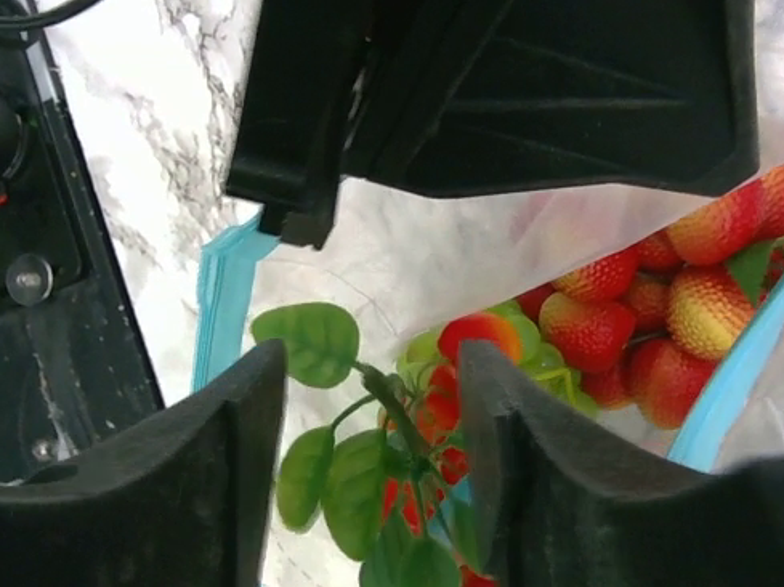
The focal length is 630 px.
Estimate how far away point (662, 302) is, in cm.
24.5
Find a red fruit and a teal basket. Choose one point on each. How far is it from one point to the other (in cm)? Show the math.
Red fruit: at (592, 332), depth ≈ 25.0 cm
Teal basket: at (231, 257), depth ≈ 15.5 cm
Gap in the image plane ≈ 12.1 cm
Depth gap = 25.0 - 15.5 = 9.5 cm
Distance = √(gap in the image plane² + depth gap²) = √(12.1² + 9.5²) = 15.4 cm
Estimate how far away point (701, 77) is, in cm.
10.1
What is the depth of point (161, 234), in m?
0.36
